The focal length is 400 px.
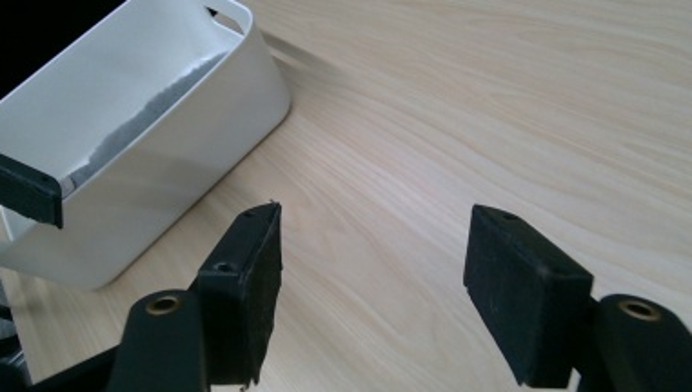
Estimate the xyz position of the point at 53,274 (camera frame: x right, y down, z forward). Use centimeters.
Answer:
(-22.3, 6.0, 29.2)

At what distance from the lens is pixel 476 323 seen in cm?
23.6

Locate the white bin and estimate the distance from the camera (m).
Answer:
(137, 144), 0.272 m

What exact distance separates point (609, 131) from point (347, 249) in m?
0.198

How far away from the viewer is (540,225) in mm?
255

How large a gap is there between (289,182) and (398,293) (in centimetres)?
13.7

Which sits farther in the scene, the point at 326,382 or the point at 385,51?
the point at 385,51

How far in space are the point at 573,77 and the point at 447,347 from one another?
225 mm

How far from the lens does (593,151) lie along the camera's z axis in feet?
0.887

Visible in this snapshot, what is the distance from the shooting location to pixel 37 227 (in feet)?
0.843

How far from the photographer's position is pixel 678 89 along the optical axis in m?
0.275

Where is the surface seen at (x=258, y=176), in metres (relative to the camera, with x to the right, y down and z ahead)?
(-0.078, -0.017, 0.351)

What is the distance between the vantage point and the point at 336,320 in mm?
263

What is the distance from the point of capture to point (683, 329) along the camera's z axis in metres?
0.062

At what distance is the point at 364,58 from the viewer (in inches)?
15.41

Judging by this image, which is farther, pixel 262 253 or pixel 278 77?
pixel 278 77

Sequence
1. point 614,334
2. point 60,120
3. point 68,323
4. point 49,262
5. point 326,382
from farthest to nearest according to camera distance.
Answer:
point 60,120 → point 68,323 → point 49,262 → point 326,382 → point 614,334

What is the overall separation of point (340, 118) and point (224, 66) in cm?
11.1
